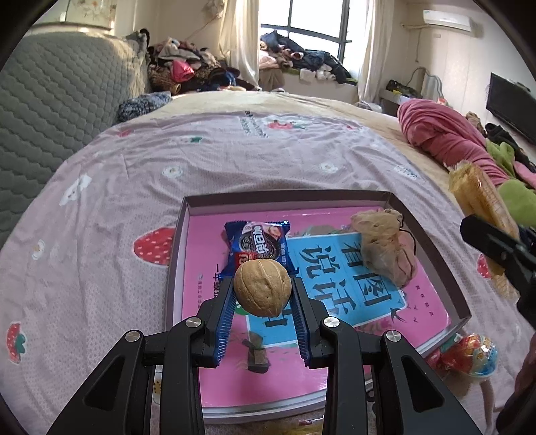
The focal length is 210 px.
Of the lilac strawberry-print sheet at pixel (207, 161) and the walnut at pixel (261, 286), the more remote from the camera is the lilac strawberry-print sheet.
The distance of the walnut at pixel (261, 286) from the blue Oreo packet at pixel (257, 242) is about 9.7 centimeters.
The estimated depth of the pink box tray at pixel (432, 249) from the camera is 20.6 centimeters.
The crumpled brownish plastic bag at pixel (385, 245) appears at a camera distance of 19.7 centimeters.
